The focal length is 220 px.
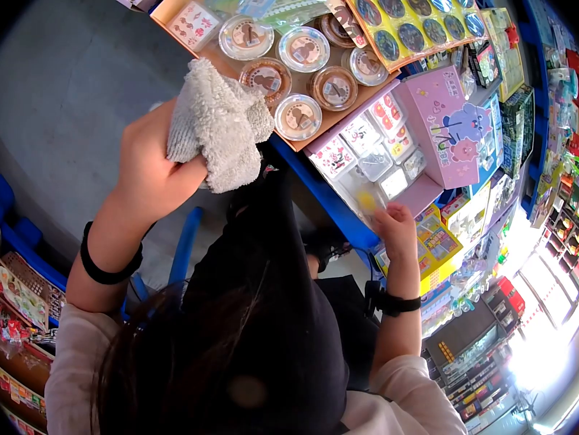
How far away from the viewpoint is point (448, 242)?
1.472 ft

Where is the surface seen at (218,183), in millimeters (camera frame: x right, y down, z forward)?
(-59, -29, 180)

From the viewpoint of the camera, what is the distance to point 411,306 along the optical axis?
323 millimetres

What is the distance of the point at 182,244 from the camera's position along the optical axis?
45.5cm

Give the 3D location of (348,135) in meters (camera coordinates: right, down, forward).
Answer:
(0.087, -0.121, 0.305)

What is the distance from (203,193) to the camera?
51.0cm

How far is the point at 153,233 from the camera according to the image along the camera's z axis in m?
0.529

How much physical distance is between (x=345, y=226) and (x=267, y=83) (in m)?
0.337

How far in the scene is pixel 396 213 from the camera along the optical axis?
406 mm

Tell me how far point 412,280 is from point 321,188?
0.762ft

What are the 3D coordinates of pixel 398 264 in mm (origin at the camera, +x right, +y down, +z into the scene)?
(188, 79, 345)

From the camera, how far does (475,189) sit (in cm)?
44.6

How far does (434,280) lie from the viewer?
47.1 cm

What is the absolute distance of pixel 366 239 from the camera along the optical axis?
52.4 centimetres
